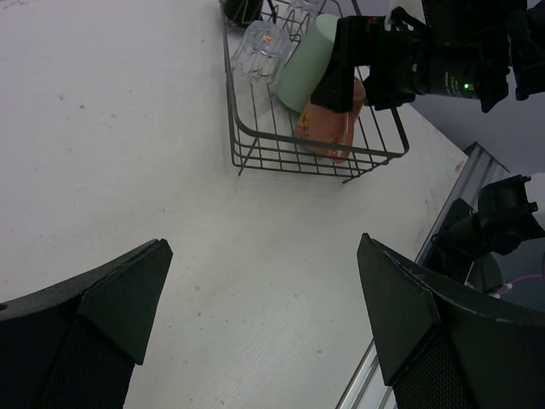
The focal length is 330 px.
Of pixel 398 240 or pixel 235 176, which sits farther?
pixel 398 240

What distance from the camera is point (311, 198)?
50.5 cm

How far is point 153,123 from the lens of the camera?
0.47 meters

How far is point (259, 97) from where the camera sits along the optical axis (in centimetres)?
55.6

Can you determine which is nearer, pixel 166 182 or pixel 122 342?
pixel 122 342

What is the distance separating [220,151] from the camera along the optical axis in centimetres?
48.4

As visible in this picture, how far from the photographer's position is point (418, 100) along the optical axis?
2.441 ft

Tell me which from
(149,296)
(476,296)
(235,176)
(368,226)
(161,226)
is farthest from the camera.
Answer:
(368,226)

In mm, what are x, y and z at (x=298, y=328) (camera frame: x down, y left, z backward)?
(149, -25, -408)

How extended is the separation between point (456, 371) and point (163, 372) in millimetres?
331

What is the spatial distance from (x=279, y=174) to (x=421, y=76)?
0.24m

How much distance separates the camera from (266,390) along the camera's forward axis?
364 millimetres

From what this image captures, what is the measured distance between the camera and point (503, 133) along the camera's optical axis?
0.69m

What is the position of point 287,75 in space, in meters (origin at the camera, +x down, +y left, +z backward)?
(-0.203, -0.015, -0.511)

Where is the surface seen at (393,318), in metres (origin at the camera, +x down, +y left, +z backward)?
(0.036, -0.038, -0.108)

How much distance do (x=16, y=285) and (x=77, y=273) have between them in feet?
0.17

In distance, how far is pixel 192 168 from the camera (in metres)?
0.46

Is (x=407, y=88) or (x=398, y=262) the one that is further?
(x=407, y=88)

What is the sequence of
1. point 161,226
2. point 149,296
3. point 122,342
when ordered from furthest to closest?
point 161,226, point 149,296, point 122,342

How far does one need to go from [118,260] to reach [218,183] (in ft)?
1.13

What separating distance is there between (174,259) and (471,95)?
35.4cm

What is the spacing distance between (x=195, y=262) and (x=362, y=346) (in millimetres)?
239

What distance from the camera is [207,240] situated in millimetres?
416
